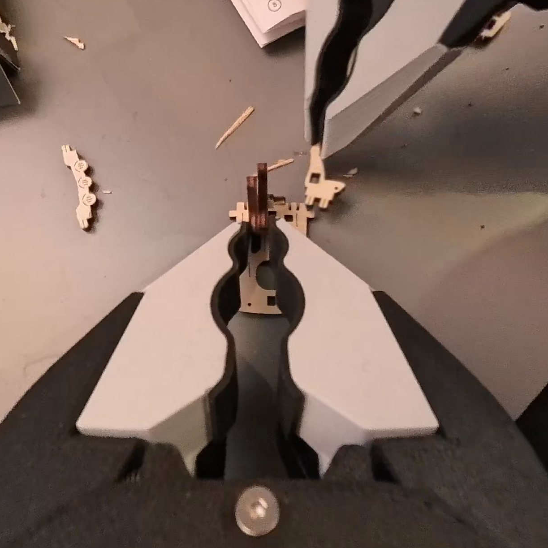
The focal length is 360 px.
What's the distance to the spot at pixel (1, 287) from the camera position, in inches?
5.8
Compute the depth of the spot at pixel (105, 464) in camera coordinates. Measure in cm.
5.8
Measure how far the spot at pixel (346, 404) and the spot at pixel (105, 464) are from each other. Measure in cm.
4.2
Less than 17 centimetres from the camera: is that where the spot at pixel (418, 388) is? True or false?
true
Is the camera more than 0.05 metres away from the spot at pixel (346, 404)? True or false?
true
